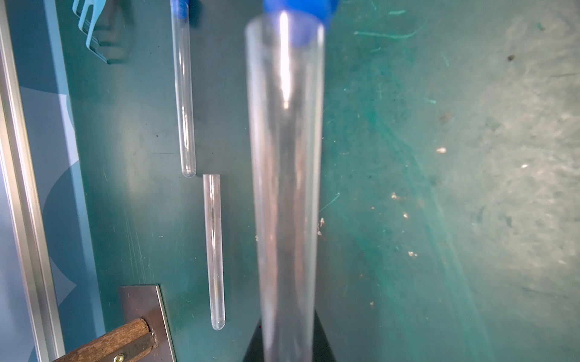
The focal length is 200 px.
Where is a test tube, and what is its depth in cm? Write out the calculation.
Position in the image: (212, 199)
Edge pixels: (211, 174), (217, 330)
Size in pixels = sqrt((217 - 211)**2 + (330 - 174)**2) = 156 px
Actual size ~ 14.9 cm
Distance = focal length * actual size / size in pixels = 200 * 14.9 / 156 = 19.1 cm
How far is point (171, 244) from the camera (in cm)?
24.6
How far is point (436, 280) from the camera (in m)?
0.11
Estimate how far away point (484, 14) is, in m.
0.09
